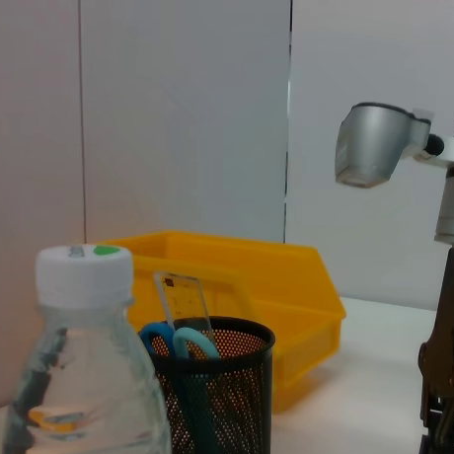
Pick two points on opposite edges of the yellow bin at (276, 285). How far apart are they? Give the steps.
True span ≈ 23.2 cm
Edges: (135, 236), (334, 353)
Span in pixels = √((334 - 135)² + (353 - 236)²) = 231 px
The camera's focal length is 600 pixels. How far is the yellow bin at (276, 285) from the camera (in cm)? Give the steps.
Distance from the camera = focal length × true span / span in pixels = 600 × 23.2 / 231 = 60.3 cm
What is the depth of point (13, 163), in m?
0.486
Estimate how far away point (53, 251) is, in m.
0.206
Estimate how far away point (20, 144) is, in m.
0.490
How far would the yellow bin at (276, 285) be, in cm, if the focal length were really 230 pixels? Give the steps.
Distance from the camera = focal length × true span / span in pixels = 230 × 23.2 / 231 = 23.1 cm
